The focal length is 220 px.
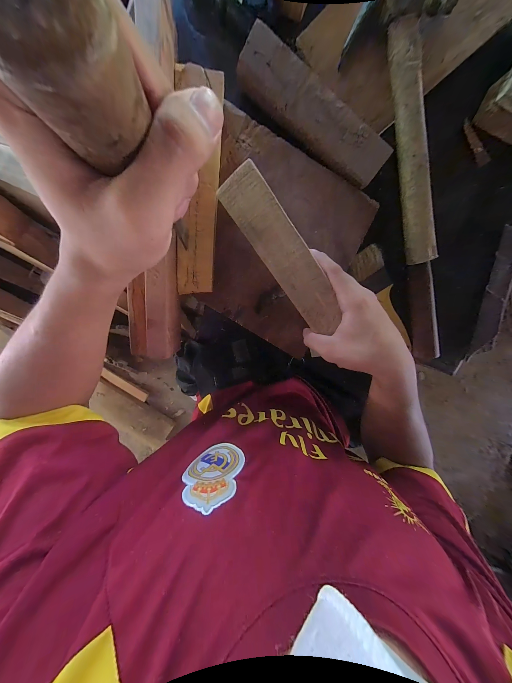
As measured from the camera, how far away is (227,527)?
0.525 feet

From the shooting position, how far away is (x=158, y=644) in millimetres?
119

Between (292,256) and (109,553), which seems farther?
(292,256)

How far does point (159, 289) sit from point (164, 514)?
203mm

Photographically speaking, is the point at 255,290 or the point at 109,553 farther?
the point at 255,290

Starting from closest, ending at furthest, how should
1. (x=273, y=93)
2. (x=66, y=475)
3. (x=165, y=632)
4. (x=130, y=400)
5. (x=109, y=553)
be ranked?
(x=165, y=632) → (x=109, y=553) → (x=66, y=475) → (x=273, y=93) → (x=130, y=400)

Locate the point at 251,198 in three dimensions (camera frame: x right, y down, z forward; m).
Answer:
(-0.004, -0.144, 0.225)

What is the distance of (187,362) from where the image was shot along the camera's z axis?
1.630 feet

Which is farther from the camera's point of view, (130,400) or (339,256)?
(130,400)

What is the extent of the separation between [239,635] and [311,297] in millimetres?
257

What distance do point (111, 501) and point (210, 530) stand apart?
8.8 cm

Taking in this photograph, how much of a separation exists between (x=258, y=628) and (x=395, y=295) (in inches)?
15.21

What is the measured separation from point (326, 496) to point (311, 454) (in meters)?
0.061

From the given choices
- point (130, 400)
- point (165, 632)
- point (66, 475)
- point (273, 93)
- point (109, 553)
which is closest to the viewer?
point (165, 632)

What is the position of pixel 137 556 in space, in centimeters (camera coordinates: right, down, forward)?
(-7.8, 14.1, 14.6)

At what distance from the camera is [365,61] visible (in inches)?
9.91

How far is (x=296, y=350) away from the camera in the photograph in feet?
1.019

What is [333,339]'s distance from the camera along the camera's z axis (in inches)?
9.59

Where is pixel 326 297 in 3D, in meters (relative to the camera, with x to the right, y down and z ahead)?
(0.080, -0.049, 0.250)

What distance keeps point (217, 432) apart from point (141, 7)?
40.7 cm

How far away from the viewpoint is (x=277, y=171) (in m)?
0.274

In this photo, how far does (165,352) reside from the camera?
250 mm

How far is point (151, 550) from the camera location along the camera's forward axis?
0.150m
